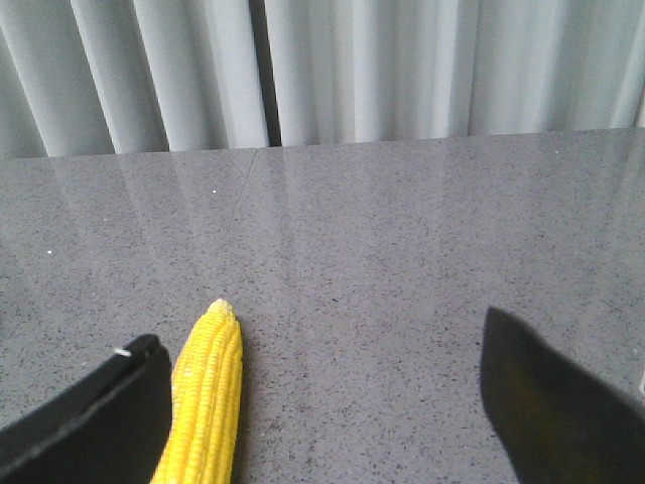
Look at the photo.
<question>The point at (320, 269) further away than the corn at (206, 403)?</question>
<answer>yes</answer>
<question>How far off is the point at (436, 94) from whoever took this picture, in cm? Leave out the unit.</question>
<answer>71.5</answer>
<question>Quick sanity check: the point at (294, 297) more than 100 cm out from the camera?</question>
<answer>no</answer>
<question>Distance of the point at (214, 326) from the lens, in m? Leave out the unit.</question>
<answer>0.369</answer>
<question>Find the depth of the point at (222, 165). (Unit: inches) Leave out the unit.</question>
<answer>28.1</answer>
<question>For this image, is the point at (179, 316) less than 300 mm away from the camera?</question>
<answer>no</answer>
